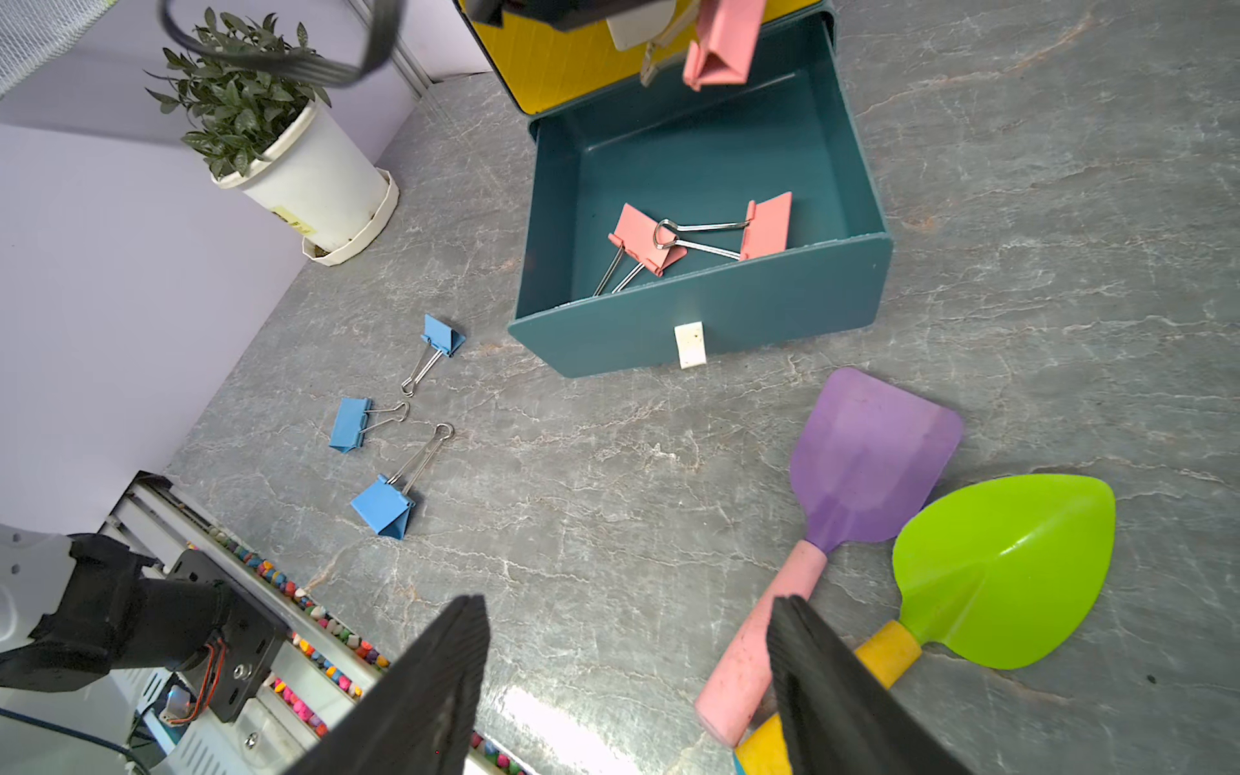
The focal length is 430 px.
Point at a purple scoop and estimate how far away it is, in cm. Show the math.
Location: (880, 440)
Opposite edges: (824, 552), (903, 390)
Span in pixels = √((903 - 824)² + (552 - 390)²) = 180 px
Physical span ≈ 9.9 cm
Distance = focal length · physical span / span in pixels = 430 · 9.9 / 180 = 23.6 cm
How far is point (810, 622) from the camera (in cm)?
8.2
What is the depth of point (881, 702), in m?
0.062
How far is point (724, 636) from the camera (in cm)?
25.2
